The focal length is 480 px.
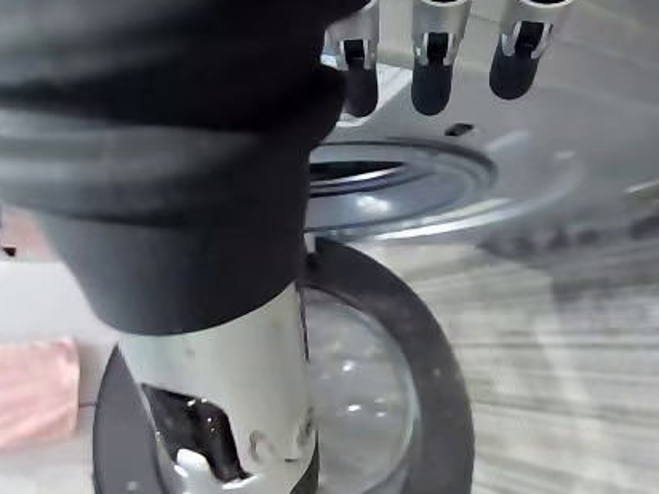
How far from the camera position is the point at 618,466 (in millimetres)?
702

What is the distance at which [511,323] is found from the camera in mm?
868

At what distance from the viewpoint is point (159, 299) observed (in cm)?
6.4

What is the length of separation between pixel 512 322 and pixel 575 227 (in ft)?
0.73

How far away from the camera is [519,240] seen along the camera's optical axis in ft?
2.75

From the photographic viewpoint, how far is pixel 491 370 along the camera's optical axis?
0.92m

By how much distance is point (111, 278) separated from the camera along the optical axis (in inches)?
2.47

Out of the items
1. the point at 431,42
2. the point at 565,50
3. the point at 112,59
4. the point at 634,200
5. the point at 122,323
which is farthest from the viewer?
the point at 634,200

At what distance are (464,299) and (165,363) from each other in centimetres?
96.2

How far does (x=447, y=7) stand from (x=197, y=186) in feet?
0.31

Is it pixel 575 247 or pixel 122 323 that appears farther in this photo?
pixel 575 247

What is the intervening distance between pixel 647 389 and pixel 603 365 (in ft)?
0.22

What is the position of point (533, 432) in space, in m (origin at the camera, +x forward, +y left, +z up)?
(0.844, -0.360, -0.326)

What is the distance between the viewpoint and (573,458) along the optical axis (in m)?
0.77

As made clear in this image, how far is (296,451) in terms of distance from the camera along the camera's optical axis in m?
0.09

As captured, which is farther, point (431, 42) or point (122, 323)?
point (431, 42)

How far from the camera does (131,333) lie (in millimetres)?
68

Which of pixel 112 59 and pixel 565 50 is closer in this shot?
pixel 112 59

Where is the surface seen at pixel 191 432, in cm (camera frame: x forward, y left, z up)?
(7.7, 2.0, -2.8)

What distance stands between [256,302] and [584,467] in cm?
87.3

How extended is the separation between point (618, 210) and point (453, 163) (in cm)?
44.1

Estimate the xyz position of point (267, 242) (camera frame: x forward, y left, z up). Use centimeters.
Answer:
(6.5, 0.8, 0.1)

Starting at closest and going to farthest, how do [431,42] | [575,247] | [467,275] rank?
1. [431,42]
2. [575,247]
3. [467,275]
